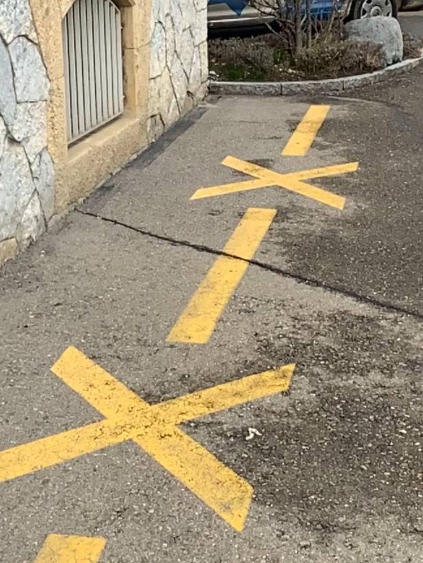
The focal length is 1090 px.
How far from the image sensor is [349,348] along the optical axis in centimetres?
381

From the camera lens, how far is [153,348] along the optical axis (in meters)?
3.82

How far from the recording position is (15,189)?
477cm

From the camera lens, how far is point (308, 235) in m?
4.96

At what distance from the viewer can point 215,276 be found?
4451 millimetres

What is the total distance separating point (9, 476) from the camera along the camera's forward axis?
2.97 m

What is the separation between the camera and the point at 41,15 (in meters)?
4.85

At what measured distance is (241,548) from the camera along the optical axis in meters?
2.67

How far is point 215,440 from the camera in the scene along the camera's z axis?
3.18 metres
